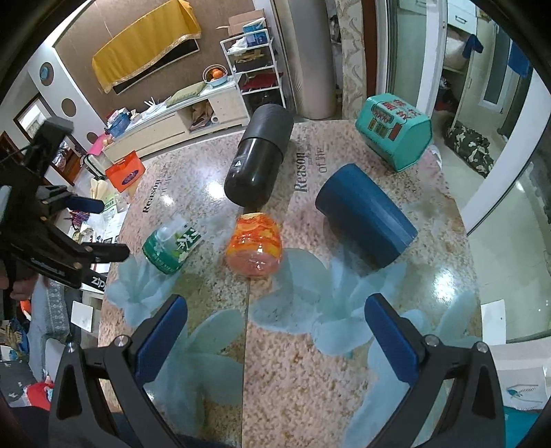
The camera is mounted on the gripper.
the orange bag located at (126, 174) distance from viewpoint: 27.9 in
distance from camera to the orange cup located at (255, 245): 8.5 in
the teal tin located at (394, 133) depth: 9.2 in
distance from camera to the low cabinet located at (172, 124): 61.1 in
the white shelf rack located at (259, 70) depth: 48.6 in
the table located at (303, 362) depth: 8.2 in
